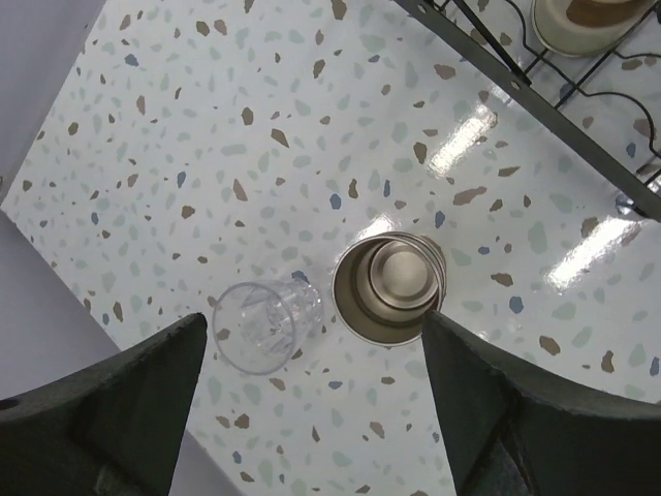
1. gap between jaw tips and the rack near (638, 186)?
approx. 25.5 cm
